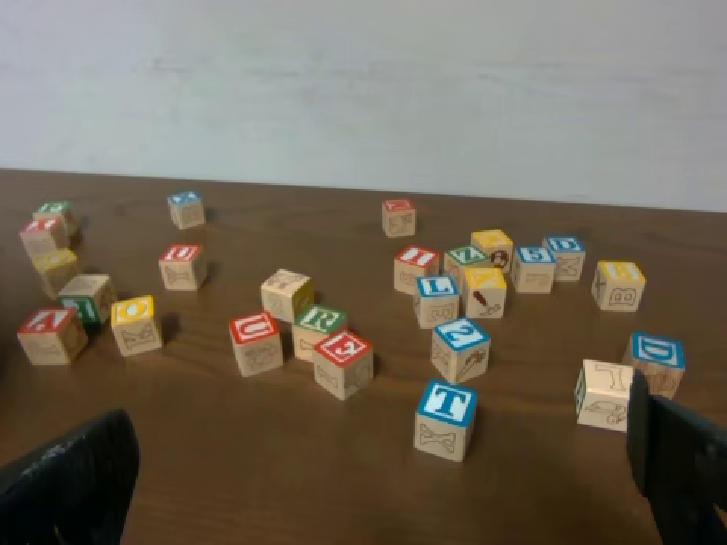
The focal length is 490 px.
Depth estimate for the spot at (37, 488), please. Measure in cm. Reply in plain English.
In camera coordinates, the spot at (37, 488) has a depth of 6.7 cm.
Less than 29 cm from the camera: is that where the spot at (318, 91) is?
No
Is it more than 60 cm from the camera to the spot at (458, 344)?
No
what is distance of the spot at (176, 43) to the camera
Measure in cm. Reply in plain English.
The spot at (176, 43) lies at roughly 58.8 cm from the camera.
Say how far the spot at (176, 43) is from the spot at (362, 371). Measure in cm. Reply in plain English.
The spot at (362, 371) lies at a distance from the spot at (176, 43) of about 48.3 cm.
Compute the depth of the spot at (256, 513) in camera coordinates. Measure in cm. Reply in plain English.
The camera sees the spot at (256, 513) at a depth of 26.2 cm.
